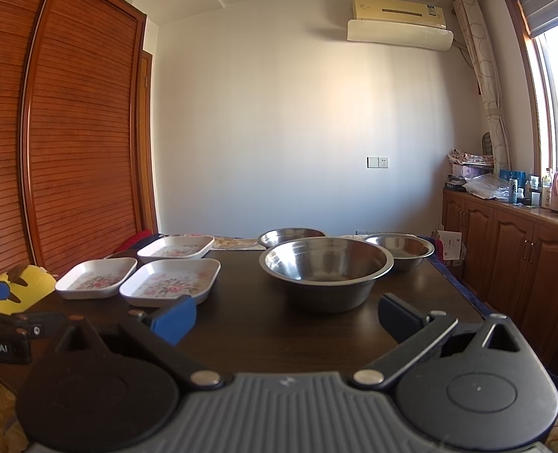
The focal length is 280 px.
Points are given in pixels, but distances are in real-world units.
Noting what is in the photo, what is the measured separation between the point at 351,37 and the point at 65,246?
7.650 ft

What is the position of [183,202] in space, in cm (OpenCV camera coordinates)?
(-84.9, -21.7, 236.4)

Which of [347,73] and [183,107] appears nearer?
[347,73]

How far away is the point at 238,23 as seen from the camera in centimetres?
198.4

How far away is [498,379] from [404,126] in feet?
7.705

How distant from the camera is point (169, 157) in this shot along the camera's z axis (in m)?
2.298

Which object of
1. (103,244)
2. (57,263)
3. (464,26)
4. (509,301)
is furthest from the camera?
(464,26)

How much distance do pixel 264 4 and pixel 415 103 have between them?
5.317 ft

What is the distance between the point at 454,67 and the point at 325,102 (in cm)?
128.9

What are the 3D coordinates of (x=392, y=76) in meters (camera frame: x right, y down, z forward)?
(0.929, -1.262, 1.924)

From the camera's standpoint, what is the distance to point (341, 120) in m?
2.063

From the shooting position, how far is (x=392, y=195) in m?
2.127

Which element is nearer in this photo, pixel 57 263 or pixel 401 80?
pixel 57 263

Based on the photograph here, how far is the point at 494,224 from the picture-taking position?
131.4cm

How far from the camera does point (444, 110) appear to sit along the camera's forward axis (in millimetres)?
1910

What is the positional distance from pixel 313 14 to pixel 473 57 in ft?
4.640

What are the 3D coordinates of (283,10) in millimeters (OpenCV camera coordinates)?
(16, -1934, 1910)

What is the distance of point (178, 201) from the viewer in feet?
7.767

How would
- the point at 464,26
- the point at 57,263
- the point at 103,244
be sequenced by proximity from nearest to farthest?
the point at 57,263 → the point at 103,244 → the point at 464,26

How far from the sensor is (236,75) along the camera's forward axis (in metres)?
2.089

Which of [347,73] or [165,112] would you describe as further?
[165,112]

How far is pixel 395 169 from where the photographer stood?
82.04 inches

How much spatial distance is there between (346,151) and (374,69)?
0.781 m
